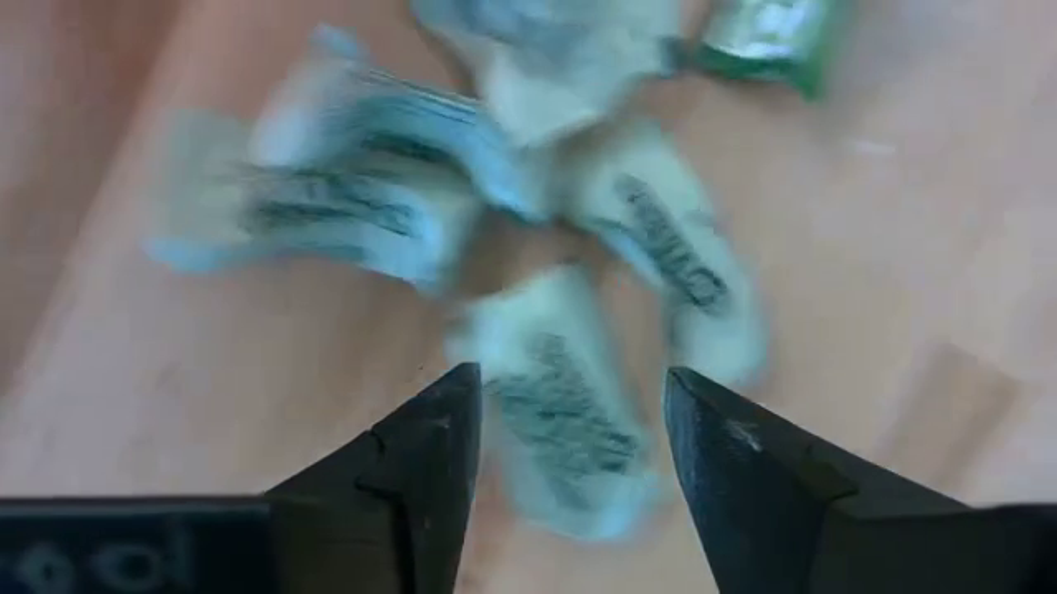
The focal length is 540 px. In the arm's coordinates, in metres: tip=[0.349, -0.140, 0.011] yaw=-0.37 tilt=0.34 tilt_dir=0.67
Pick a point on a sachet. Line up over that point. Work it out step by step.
Sachet: at (562, 411)
Going straight down, the gripper lands at: (576, 391)
Offset right in the picture ≈ -0.003 m
Offset up in the picture ≈ -0.004 m
Picture right, in the arm's axes = (cos(yaw), sin(yaw)) = (cos(-0.37), sin(-0.37)) = (0.932, -0.362)
Picture up, in the arm's axes = (-sin(yaw), cos(yaw)) = (0.362, 0.932)
Move = offset right · picture right + offset up · picture up = -0.003 · (0.932, -0.362) + (-0.004) · (0.362, 0.932) = (-0.004, -0.003) m
Goal = tip + move = (0.349, -0.140) + (-0.004, -0.003) = (0.345, -0.143) m
Length of the move = √((-0.004)² + (-0.003)²) = 0.005 m
Lined up to begin with (within 0.02 m)? 0.005 < 0.02, so yes
